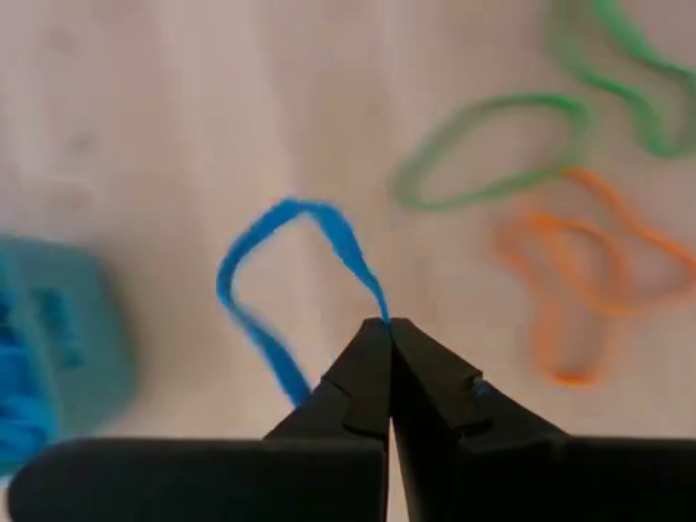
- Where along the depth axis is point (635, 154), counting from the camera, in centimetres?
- about 17.0 cm
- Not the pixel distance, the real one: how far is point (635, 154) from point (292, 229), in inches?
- about 5.3 in
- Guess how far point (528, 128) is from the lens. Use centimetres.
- about 17.8 cm
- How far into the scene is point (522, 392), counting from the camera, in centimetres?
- about 18.2 cm
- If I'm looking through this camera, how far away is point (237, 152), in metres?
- about 0.206 m
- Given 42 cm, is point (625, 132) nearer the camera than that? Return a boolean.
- true
